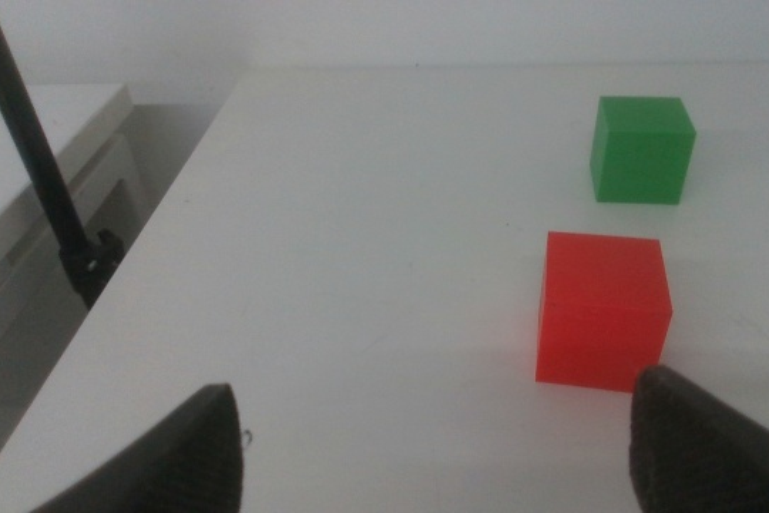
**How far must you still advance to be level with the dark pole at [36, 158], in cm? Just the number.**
29.1

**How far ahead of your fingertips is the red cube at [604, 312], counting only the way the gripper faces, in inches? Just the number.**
5.6

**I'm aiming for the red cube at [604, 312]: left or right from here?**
right

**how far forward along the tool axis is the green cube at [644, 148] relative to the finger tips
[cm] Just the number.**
29.0

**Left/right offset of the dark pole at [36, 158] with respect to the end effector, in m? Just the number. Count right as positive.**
-0.238

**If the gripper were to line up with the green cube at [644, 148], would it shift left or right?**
right

